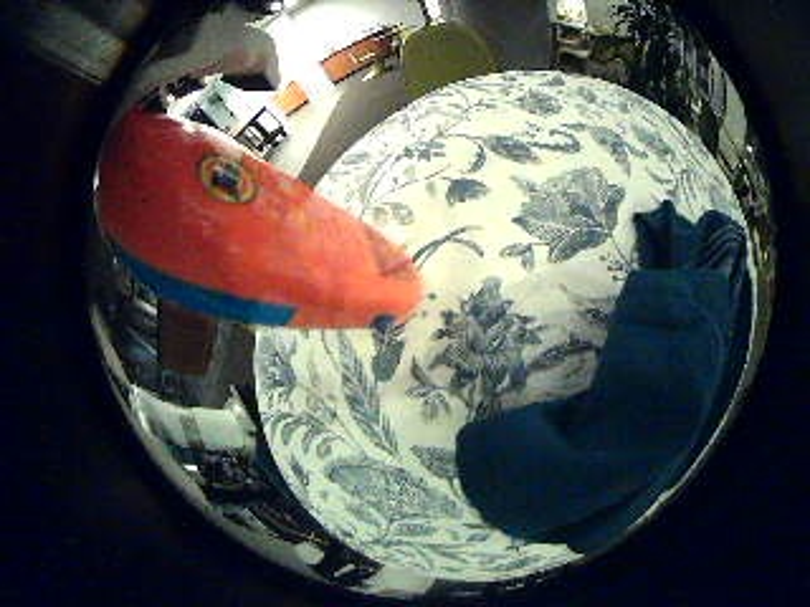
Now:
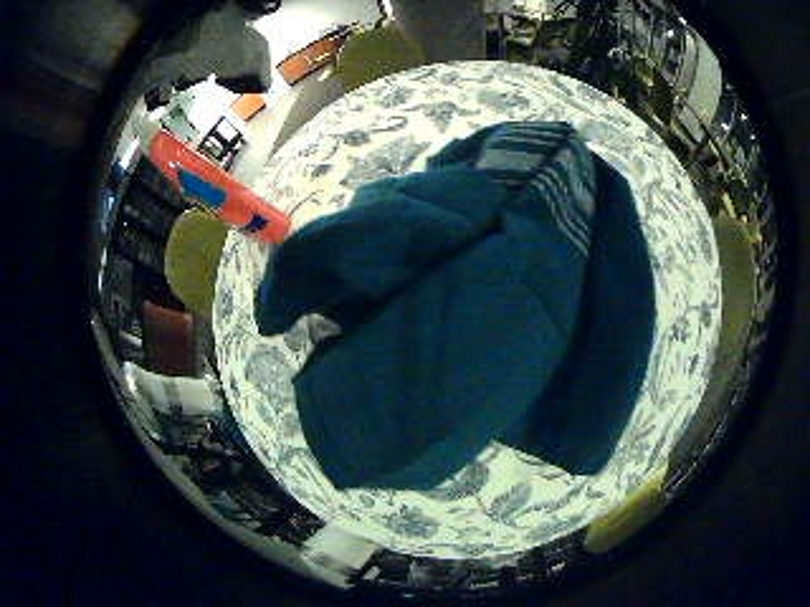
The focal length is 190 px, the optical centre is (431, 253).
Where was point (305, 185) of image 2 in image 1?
[437, 211]
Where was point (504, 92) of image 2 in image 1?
[646, 132]
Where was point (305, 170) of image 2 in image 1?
[428, 183]
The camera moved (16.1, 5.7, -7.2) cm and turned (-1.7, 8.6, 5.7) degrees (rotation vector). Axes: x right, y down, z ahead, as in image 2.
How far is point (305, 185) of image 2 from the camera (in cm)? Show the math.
In image 1: (437, 211)
Lens distortion: too large to triangulate
Depth by eye: about 23.7 cm
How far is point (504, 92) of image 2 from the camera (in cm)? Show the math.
In image 1: (646, 132)
Lens distortion: too large to triangulate
Depth by eye: about 25.3 cm
